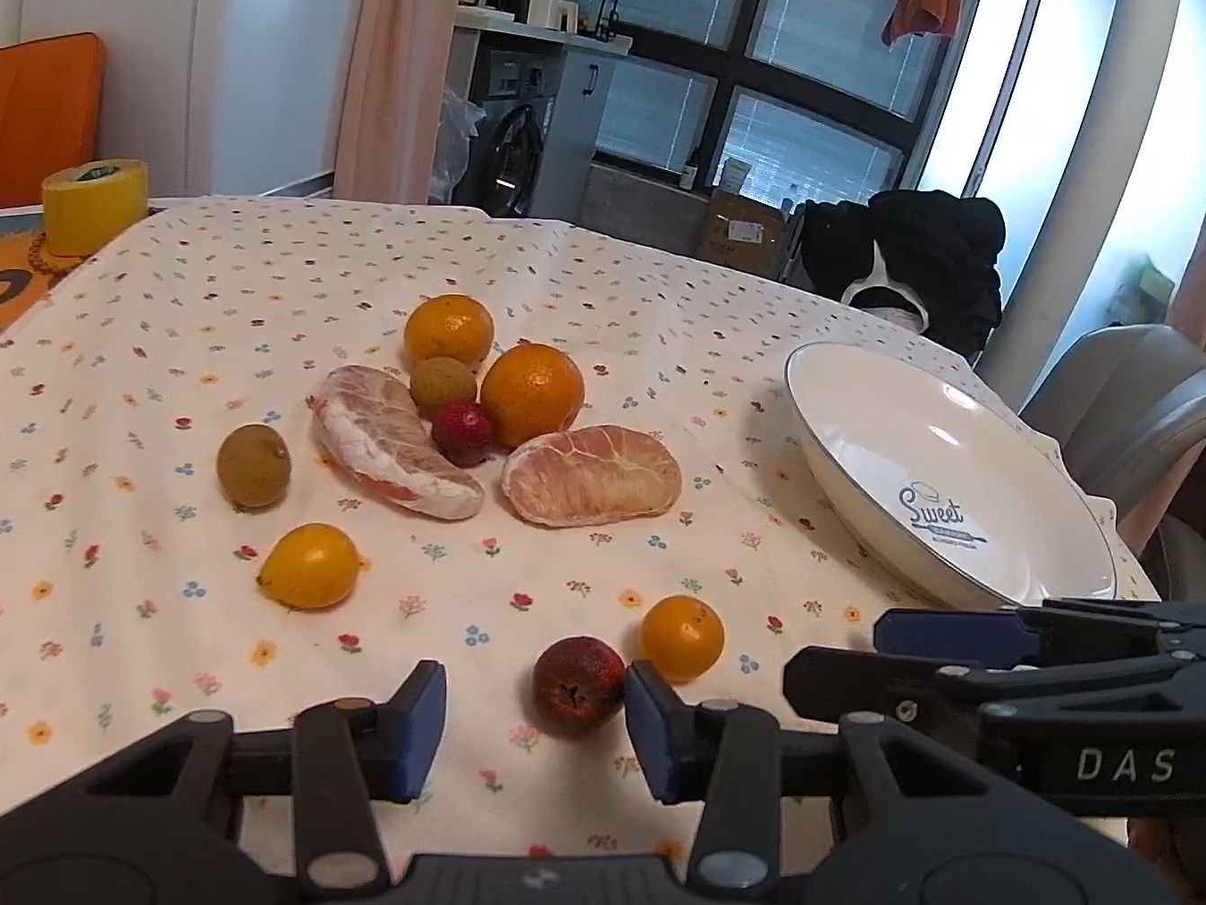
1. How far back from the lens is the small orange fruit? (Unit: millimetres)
183 mm.
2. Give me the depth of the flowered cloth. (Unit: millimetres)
200 mm.
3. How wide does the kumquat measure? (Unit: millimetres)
26 mm.
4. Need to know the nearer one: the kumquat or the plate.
The kumquat.
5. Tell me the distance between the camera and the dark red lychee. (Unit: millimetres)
164 mm.
